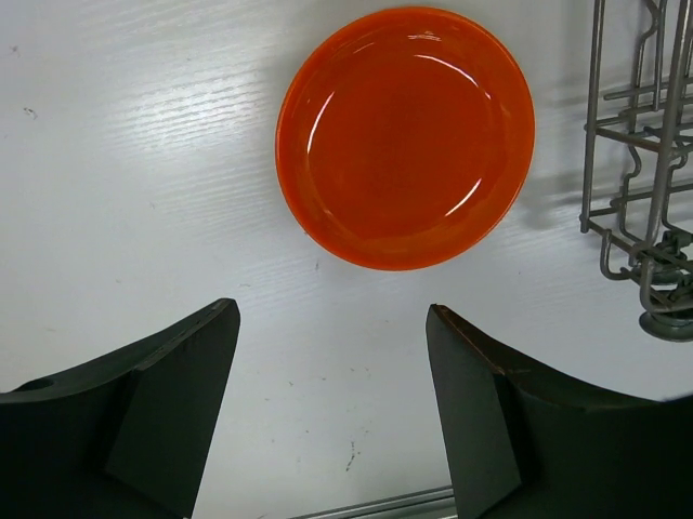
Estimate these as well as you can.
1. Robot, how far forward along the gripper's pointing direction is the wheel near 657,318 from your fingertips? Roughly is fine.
About 5 cm along the axis.
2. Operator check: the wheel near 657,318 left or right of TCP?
Pretty sure it's right.
